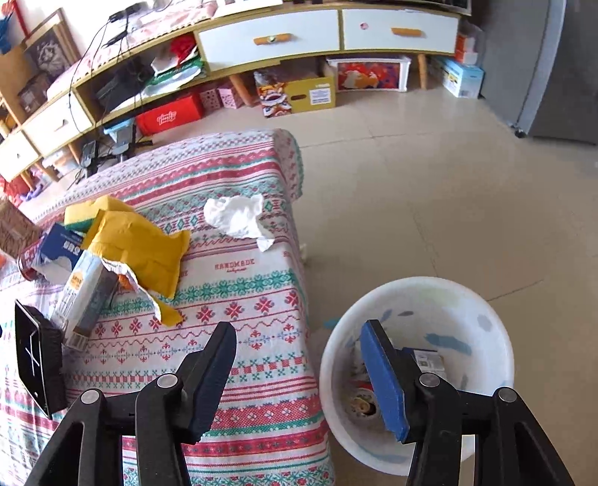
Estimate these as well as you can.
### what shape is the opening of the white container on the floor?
round, like a circle

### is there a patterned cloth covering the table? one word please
yes

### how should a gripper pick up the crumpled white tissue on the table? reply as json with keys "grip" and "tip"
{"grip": "light pinch on a raised fold", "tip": "lift slowly so it doesn't tear"}

### What distance is there between the spot at column 302, row 15 and the white bin @ column 482, row 337 (inches)? Just the number.
39.3

